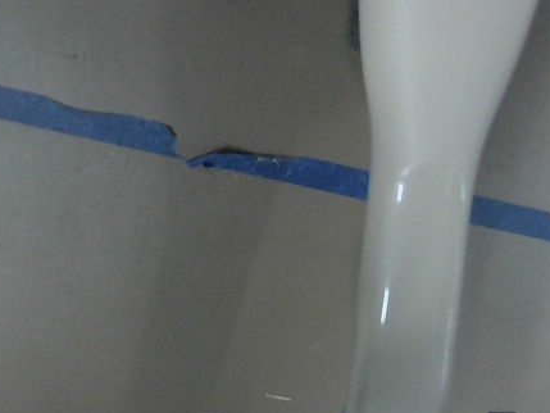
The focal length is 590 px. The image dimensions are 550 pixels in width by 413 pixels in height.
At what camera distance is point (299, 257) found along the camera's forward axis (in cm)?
19.9

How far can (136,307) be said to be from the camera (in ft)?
0.681

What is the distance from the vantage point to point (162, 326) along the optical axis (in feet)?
0.691

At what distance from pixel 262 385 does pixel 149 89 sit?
114mm

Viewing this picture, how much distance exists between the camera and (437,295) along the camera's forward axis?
0.403 ft

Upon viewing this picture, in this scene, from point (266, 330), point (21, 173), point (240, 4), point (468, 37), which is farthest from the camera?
point (266, 330)

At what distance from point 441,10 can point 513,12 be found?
14 millimetres

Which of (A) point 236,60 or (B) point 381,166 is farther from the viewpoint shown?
(A) point 236,60

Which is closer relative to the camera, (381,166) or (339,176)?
(381,166)

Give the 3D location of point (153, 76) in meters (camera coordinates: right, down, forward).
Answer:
(-0.035, -0.038, 0.177)

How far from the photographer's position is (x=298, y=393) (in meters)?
0.222

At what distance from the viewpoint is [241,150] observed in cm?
18.5

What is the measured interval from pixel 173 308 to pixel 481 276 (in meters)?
0.107

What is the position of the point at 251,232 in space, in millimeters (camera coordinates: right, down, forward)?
(-8, 9, 196)

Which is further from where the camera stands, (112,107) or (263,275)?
(263,275)

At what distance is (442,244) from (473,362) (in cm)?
11.3

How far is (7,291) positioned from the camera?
206mm

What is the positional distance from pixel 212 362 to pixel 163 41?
113mm

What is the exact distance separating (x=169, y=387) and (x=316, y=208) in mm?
89

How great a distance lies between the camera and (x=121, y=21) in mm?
171

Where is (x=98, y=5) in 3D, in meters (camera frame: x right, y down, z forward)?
(-0.049, -0.056, 0.170)

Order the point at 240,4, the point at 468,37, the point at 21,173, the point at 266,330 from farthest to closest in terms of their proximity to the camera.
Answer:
the point at 266,330
the point at 21,173
the point at 240,4
the point at 468,37

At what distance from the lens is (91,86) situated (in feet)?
0.586
